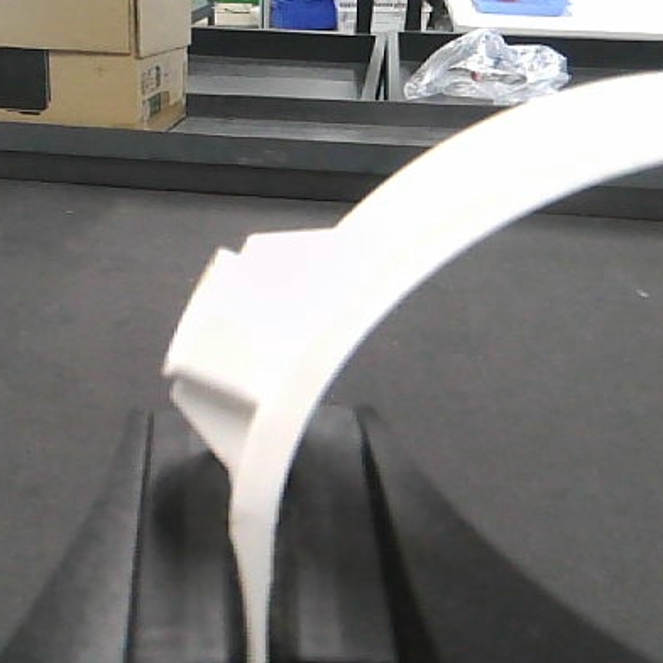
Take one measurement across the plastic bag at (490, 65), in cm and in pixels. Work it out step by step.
Actual size ≈ 26.6 cm
Endpoints: (424, 62), (565, 70)
Size in the image = √((565 − 424)² + (70 − 62)²) = 141 px
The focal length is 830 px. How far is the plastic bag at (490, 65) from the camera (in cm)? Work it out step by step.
Distance from the camera = focal length × actual size ÷ size in the image = 830 × 26.6 ÷ 141 = 156.6 cm
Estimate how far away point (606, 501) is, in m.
0.56
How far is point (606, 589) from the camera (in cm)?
49.9
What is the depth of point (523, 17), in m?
2.05
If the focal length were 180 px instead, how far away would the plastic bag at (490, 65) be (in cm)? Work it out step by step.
Distance from the camera = focal length × actual size ÷ size in the image = 180 × 26.6 ÷ 141 = 34.0 cm
